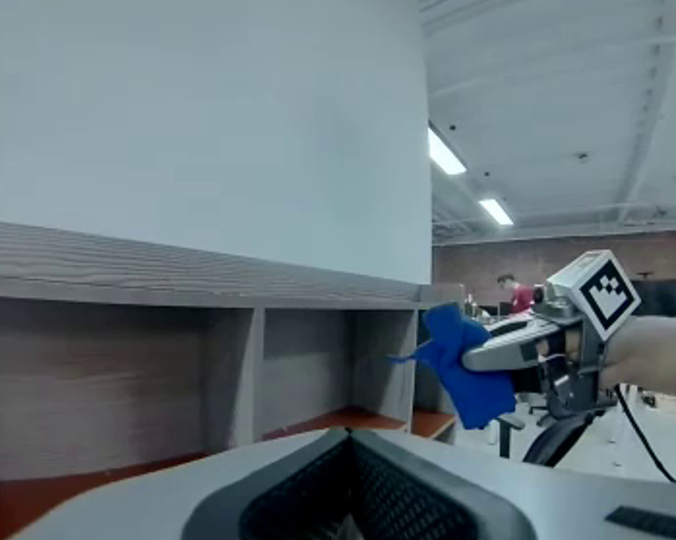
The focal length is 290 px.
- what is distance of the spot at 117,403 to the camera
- The depth is 26.5 centimetres.
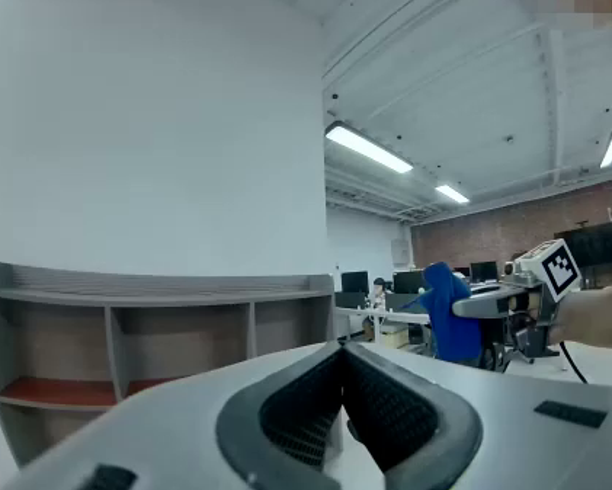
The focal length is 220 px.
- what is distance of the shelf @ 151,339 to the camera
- The depth is 49.5 centimetres.
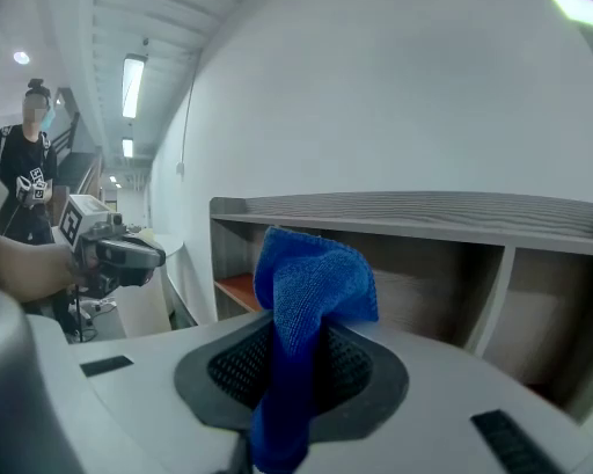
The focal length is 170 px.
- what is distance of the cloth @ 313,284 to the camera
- The depth is 9.6 centimetres.
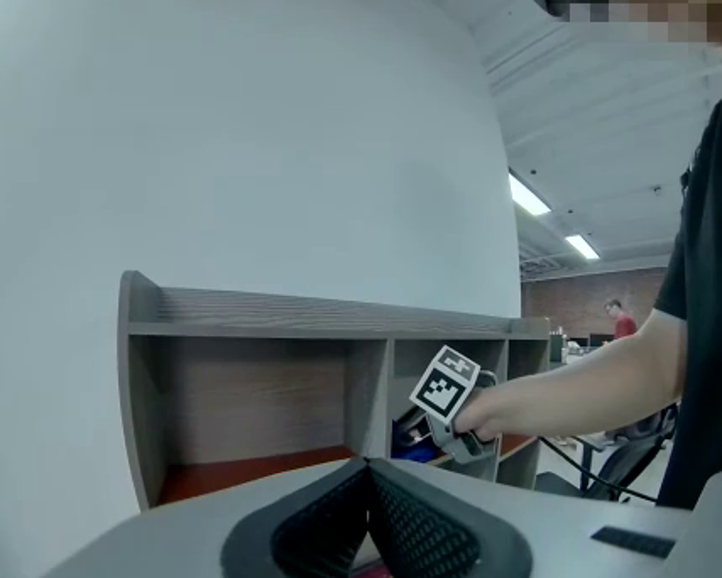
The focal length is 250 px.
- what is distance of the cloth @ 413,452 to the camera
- The depth is 36.0 centimetres.
